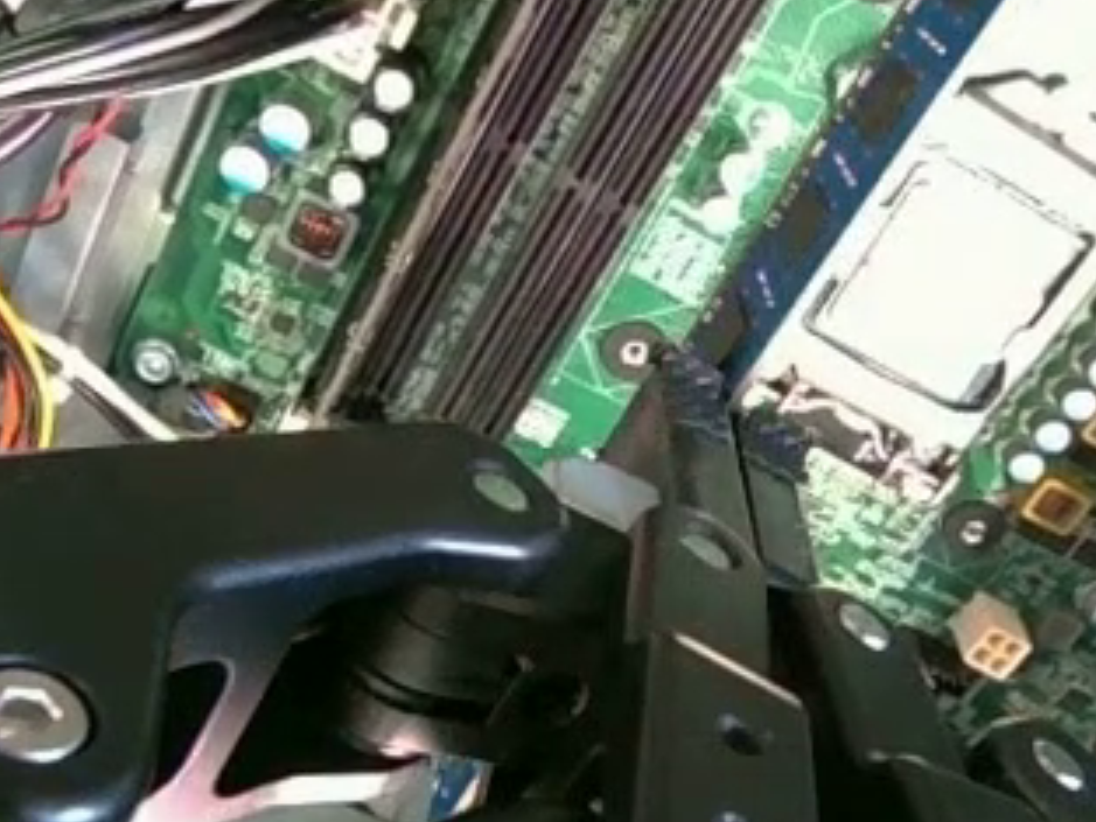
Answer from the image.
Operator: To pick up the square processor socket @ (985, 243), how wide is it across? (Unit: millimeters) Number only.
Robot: 39
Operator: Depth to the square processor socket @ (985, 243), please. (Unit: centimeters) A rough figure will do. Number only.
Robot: 23
